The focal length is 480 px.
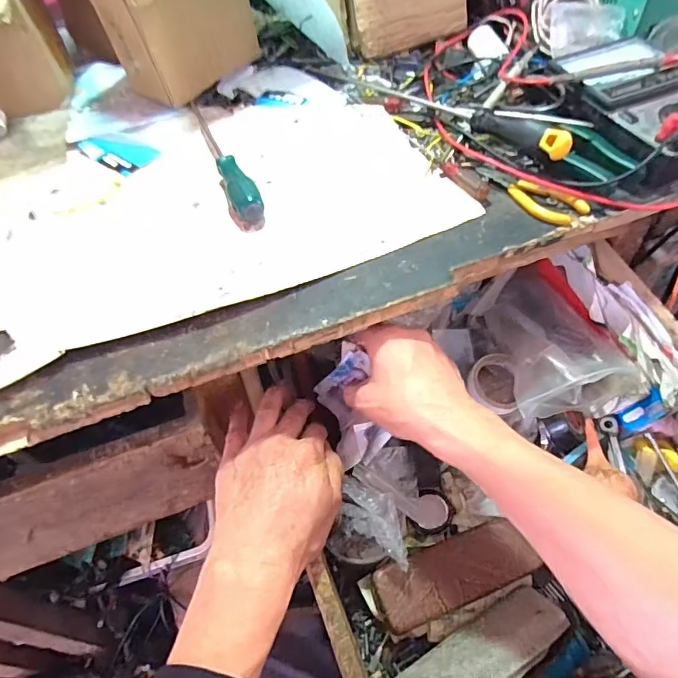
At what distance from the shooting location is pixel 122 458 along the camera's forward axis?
39.6cm

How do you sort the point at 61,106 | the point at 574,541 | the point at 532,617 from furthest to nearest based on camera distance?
the point at 61,106 → the point at 532,617 → the point at 574,541

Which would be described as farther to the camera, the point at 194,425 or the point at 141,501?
the point at 141,501

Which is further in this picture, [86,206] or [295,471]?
[86,206]

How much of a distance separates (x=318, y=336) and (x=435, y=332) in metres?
0.175

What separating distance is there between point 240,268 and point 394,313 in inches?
5.36

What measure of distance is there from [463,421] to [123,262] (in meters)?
0.320

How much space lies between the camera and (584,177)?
0.419m

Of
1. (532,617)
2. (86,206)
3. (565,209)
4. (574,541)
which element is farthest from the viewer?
(86,206)

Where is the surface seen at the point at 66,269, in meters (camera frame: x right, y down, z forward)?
(-0.245, -0.062, 0.430)

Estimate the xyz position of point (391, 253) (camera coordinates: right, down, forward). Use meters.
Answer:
(0.044, -0.071, 0.401)

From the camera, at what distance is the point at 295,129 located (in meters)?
0.521

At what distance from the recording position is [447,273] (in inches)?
15.02

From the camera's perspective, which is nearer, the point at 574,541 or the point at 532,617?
the point at 574,541

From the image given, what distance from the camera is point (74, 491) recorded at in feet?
1.329

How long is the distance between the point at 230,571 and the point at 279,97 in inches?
19.32

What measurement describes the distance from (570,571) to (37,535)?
435 mm

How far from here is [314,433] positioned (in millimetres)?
412

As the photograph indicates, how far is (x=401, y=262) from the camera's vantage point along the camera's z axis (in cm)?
39.3

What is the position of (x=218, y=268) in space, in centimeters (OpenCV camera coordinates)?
(-10.2, -6.0, 40.7)

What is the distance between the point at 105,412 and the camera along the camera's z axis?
342 millimetres

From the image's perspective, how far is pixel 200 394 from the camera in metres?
0.448

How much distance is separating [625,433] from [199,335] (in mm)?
430
